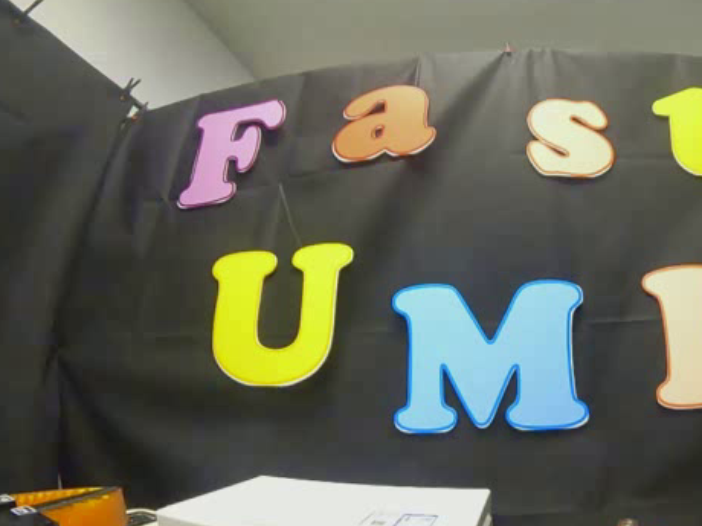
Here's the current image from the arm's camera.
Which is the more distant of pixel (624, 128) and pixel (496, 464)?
pixel (624, 128)
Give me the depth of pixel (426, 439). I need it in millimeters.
about 798 mm
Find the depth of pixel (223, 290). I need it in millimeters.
about 1048 mm
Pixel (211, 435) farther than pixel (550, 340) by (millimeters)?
about 144 mm
